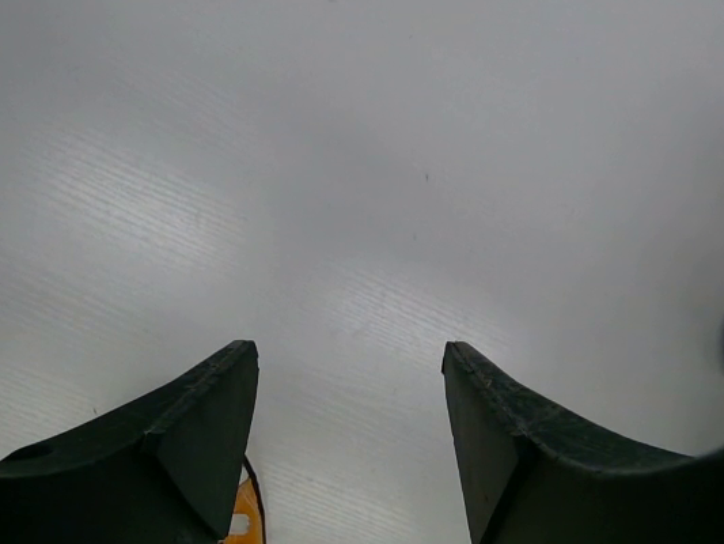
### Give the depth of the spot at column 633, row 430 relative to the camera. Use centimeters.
43.4

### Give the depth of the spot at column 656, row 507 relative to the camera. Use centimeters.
4.4

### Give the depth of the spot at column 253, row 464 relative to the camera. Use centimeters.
33.7

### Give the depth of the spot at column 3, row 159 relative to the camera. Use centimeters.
30.0

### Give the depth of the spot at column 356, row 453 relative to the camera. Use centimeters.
35.9

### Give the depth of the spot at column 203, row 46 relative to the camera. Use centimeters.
33.6

